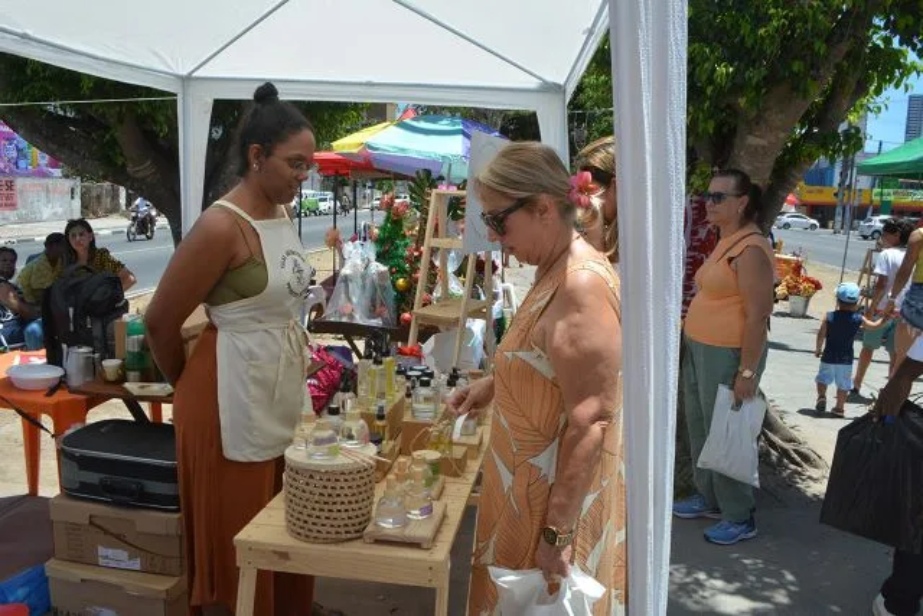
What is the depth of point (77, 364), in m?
3.275
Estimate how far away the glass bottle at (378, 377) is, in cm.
274.6
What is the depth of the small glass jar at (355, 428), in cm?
216.4
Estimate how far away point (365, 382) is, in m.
2.769
